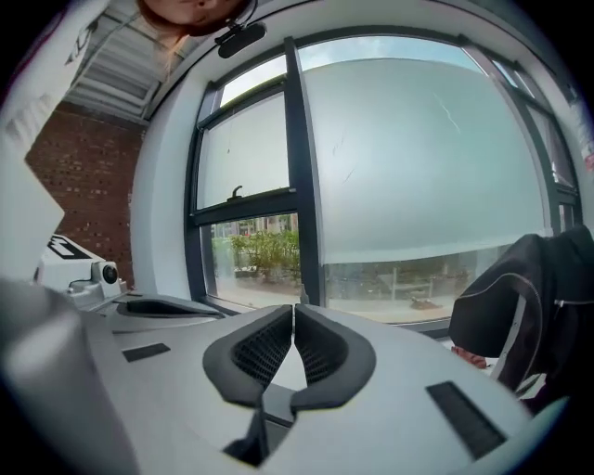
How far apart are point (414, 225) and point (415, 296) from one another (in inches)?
12.89

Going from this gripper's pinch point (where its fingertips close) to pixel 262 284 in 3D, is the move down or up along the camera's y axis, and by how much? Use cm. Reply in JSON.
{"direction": "down", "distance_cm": 23.5}

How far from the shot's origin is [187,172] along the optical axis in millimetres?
880

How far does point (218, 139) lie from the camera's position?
84.7cm

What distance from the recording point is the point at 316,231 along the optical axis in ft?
1.84

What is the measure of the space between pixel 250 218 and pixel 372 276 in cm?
68.3

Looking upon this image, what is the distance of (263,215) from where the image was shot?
711 mm

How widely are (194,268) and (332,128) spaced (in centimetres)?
127.2

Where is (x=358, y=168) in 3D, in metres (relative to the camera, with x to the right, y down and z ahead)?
(0.292, -0.307, 0.584)

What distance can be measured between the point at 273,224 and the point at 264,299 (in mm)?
441

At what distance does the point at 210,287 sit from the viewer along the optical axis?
3.084 ft

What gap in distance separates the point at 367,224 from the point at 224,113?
124.4 cm

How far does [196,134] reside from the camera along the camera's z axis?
2.914 feet

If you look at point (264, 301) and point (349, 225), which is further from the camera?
point (264, 301)

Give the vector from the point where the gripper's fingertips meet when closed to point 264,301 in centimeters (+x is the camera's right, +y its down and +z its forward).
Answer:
(-18.0, 34.0, 66.5)

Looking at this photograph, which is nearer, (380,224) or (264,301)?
(380,224)

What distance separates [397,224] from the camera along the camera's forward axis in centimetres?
53.7

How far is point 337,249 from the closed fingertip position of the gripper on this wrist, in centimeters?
56.0

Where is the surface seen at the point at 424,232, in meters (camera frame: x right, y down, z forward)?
(0.570, -0.010, 0.493)

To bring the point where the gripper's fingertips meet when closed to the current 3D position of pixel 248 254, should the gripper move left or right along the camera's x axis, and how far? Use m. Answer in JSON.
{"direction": "left", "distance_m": 0.275}

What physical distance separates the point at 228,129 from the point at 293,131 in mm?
576

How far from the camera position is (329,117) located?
2.008 feet

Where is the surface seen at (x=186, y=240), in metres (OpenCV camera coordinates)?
(-0.803, 0.046, 0.876)

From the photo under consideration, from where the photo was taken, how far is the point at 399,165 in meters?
0.52

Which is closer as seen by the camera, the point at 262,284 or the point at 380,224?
the point at 380,224
